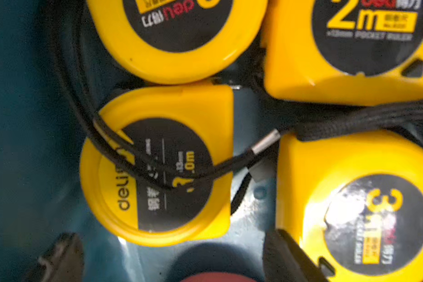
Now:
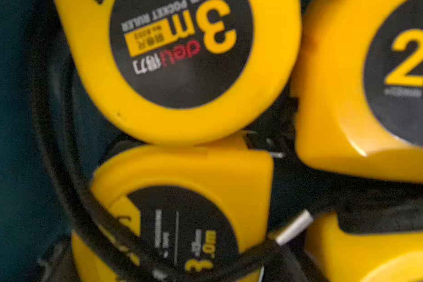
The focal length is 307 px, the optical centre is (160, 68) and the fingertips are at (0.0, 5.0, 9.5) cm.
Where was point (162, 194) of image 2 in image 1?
[150, 126]
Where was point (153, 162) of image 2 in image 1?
[143, 101]
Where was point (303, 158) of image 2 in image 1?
[269, 91]
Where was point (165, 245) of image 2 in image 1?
[155, 168]
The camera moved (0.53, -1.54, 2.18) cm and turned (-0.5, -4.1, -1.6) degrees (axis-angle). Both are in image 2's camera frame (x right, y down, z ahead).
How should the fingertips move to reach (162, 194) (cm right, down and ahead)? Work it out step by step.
In image 1: (150, 126)
Lens distortion: small
With the camera's turn undone = (150, 126) rotated by (0.5, 4.1, 1.6) degrees = (170, 123)
Parallax in y = 123 − 194 = -71 px
Pixels from centre = 123 − 68 = 55 px
Depth = (focal length × move down − pixels from centre × move ahead) ÷ parallax = (307 × (-1.54) − 55 × 2.18) ÷ (-71) = (-472.78 − 119.9) ÷ (-71) = -592.68 ÷ (-71) = 8.3 cm
Right of the camera ≈ 0.0 cm
Down from the camera ≈ 3.2 cm
From the fingertips = (right, down, depth) − fingertips = (0.0, 3.2, 8.3) − (0.0, 5.0, 9.5) = (0.0, -1.8, -1.2) cm
Between the fingers? no
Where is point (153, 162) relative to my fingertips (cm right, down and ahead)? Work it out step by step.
In image 1: (143, 101)
Lens distortion: small
With the camera's turn undone = (143, 101) rotated by (0.5, 4.1, 1.6) degrees = (164, 98)
Parallax in y = 98 − 162 = -64 px
Pixels from centre = 98 − 68 = 30 px
Depth = (focal length × move down − pixels from centre × move ahead) ÷ parallax = (307 × (-1.54) − 30 × 2.18) ÷ (-64) = (-472.78 − 65.4) ÷ (-64) = -538.18 ÷ (-64) = 8.4 cm
Right of the camera ≈ -0.2 cm
Down from the camera ≈ 2.4 cm
From the fingertips = (right, down, depth) − fingertips = (-0.2, 2.4, 8.4) − (0.0, 5.0, 9.5) = (-0.2, -2.6, -1.1) cm
Between the fingers? no
